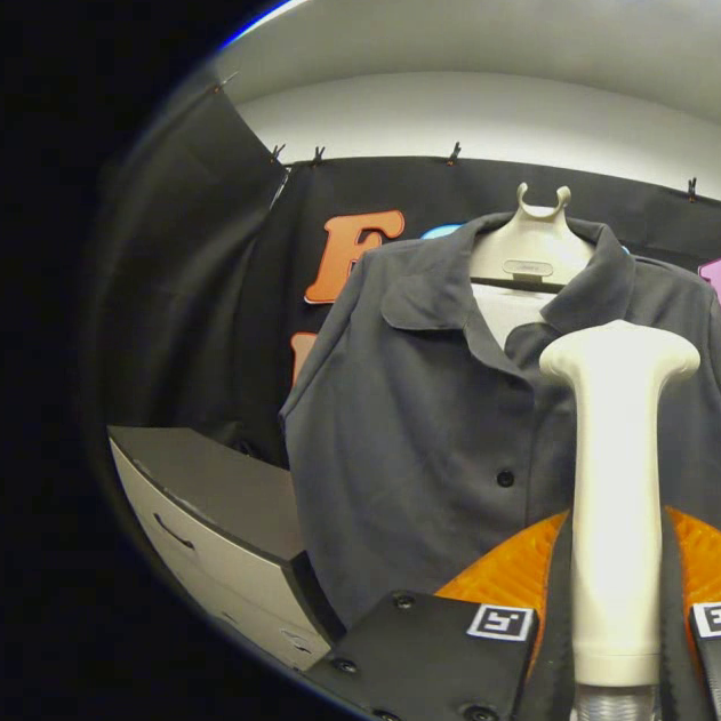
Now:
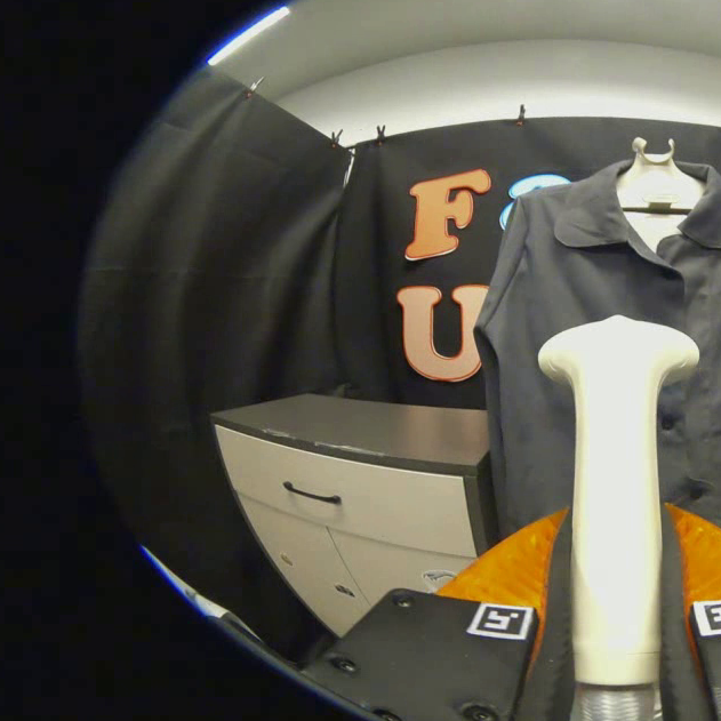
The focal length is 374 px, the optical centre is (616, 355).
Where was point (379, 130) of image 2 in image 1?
[318, 152]
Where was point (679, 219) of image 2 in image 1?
[546, 300]
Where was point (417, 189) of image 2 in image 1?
[332, 223]
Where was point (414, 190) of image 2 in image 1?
[329, 224]
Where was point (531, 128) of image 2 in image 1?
[462, 170]
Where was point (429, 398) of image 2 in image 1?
hidden
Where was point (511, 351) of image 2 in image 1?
[310, 455]
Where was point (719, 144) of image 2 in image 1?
[658, 206]
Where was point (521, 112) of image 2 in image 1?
[455, 151]
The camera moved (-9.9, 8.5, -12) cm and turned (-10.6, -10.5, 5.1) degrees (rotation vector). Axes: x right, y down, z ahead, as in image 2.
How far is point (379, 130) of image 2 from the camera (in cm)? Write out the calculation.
Match in image 1: (318, 152)
Lens distortion: too large to triangulate
Depth by eye ≈ 107.6 cm
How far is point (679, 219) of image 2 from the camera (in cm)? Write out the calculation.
Match in image 1: (546, 300)
Lens distortion: too large to triangulate
Depth by eye ≈ 48.2 cm
